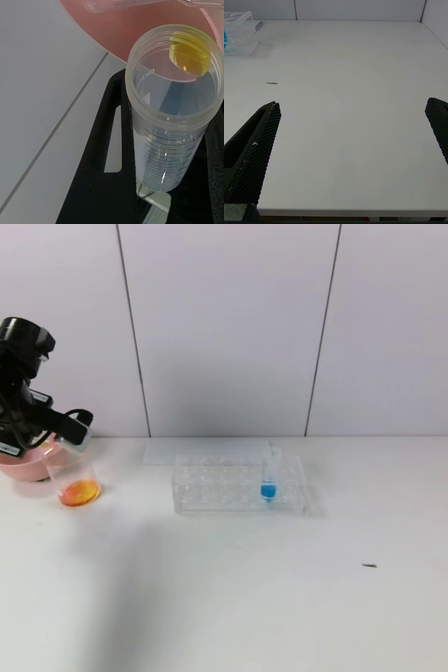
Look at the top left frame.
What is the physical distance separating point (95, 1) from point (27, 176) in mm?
268

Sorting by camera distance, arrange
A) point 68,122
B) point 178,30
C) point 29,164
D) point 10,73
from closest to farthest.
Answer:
1. point 178,30
2. point 10,73
3. point 29,164
4. point 68,122

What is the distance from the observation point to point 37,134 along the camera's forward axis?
41.0 centimetres

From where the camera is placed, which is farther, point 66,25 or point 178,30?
point 66,25

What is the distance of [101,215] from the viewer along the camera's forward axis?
0.071 meters

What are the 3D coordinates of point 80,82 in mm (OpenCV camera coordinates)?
(-44, -43, 436)

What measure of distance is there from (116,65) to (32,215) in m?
0.264

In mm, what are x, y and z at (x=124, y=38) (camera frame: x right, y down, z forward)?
(13, -73, 294)

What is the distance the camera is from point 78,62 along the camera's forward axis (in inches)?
16.34

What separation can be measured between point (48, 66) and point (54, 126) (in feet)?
0.311

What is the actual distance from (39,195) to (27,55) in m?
0.225

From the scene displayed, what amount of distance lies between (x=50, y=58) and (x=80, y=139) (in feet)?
0.546

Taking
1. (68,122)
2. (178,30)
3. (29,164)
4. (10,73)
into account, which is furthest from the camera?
(68,122)

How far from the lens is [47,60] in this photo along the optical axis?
36.8 cm

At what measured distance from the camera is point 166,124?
0.325ft

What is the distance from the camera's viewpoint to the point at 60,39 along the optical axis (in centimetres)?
37.0

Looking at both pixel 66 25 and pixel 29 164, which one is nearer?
pixel 66 25

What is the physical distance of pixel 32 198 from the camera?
1.498 ft

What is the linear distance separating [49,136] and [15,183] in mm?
74

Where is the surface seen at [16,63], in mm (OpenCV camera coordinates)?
(-102, -53, 334)

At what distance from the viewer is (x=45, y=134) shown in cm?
42.2

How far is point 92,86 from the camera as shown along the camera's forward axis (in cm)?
46.3
